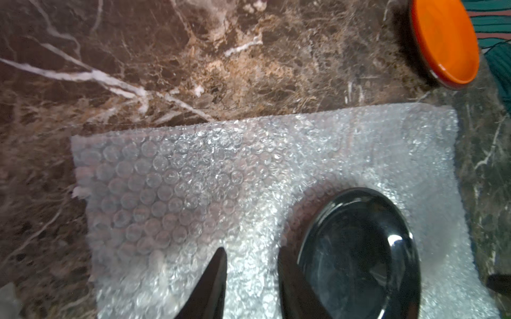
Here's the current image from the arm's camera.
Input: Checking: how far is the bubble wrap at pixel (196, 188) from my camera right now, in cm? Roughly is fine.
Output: That's 14 centimeters.
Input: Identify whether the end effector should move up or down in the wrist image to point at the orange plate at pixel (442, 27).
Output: I'd say up.
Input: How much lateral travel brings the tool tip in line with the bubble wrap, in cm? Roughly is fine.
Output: Approximately 4 centimeters to the left.
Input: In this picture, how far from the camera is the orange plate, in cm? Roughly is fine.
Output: I'd say 28 centimeters.
